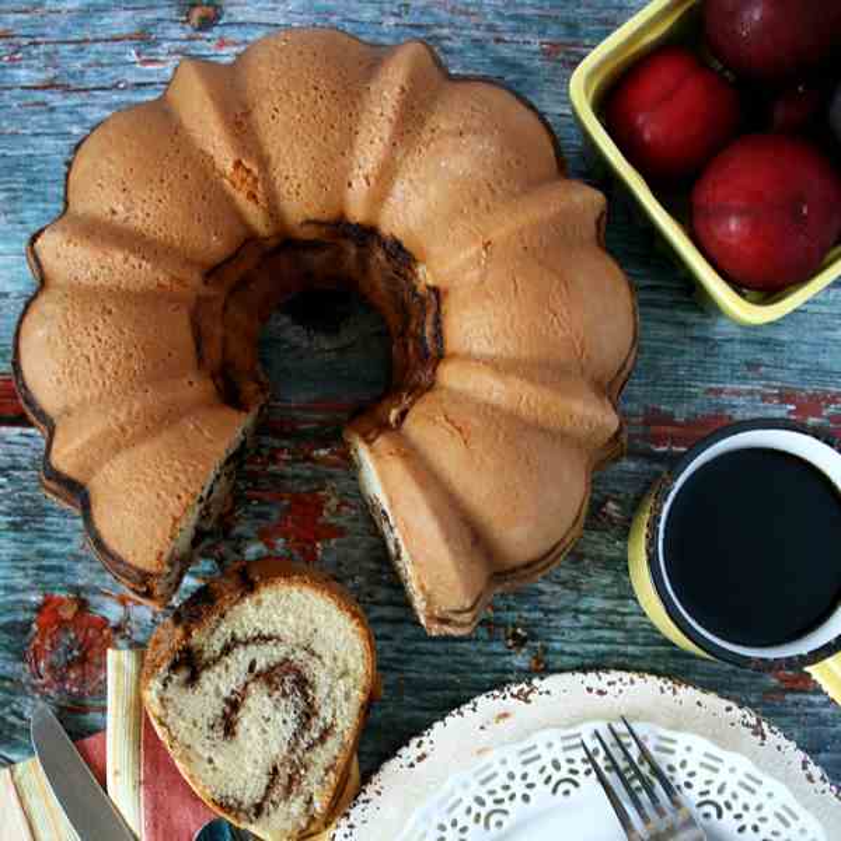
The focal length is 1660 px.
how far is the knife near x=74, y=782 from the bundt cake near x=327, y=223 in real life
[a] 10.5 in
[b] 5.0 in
[a]
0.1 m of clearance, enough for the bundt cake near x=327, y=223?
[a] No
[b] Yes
[a]
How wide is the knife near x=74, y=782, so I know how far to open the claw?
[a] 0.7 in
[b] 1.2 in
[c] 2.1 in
[a]
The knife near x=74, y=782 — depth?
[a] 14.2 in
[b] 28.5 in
[b]
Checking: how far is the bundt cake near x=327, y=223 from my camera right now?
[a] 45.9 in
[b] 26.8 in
[b]
